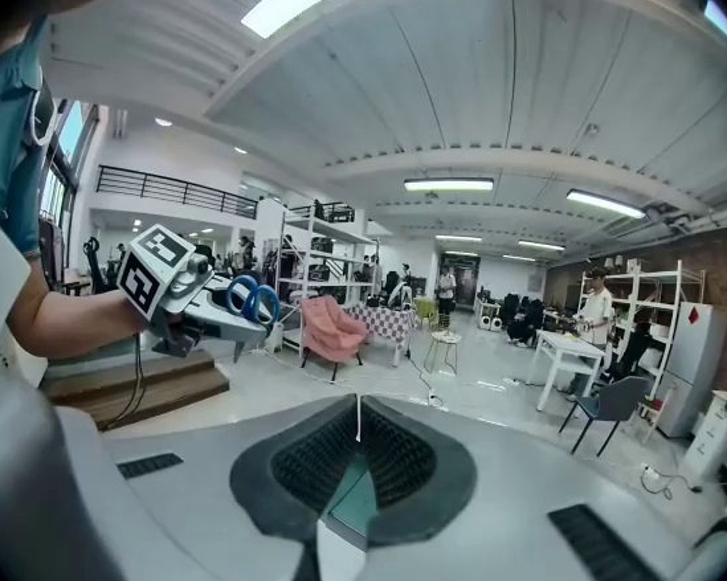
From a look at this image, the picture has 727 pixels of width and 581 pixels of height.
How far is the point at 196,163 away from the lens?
6896 mm

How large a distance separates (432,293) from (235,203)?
437.50 inches

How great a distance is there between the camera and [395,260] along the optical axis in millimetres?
7740

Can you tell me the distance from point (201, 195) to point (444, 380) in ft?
40.473

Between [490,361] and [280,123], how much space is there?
6543 millimetres

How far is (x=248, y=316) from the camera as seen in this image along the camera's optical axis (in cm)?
25.4

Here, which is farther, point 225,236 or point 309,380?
point 225,236

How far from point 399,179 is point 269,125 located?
296.5 centimetres

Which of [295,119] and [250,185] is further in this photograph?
[250,185]

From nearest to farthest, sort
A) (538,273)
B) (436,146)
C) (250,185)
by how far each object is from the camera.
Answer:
(436,146) → (538,273) → (250,185)

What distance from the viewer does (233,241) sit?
10.021 meters

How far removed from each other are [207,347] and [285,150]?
13.190 feet

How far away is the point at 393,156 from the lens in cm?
346.5

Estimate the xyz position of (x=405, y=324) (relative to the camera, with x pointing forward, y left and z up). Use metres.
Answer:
(3.481, -0.753, -0.610)

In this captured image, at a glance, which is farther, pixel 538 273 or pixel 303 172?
pixel 538 273

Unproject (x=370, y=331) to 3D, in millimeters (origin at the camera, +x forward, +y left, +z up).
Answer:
(3902, -133, -813)

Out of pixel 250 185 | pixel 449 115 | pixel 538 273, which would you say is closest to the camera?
pixel 449 115

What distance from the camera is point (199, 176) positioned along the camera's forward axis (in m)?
7.297

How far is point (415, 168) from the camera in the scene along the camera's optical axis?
3.439 m

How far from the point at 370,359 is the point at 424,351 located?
1.524 m

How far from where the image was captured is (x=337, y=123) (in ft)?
8.852

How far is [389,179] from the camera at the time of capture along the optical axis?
4396 mm

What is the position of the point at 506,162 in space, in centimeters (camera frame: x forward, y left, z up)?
(257.1, -235.9, 211.7)
